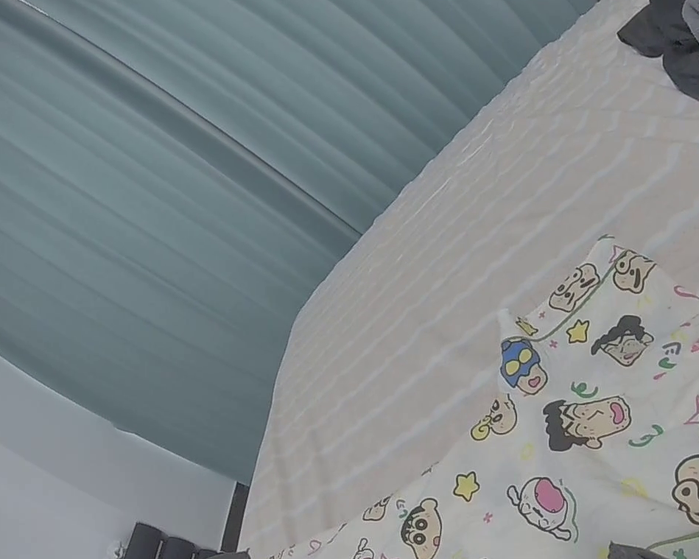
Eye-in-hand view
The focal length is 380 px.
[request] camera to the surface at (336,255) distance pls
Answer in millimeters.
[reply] About 1540 millimeters
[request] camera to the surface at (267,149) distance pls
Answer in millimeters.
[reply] About 1385 millimeters
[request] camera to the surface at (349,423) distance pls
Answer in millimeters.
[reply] About 518 millimeters
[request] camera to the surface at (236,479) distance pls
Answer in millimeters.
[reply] About 2136 millimeters
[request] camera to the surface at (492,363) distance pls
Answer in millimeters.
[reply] About 337 millimeters
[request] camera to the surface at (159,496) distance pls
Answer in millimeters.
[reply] About 1793 millimeters
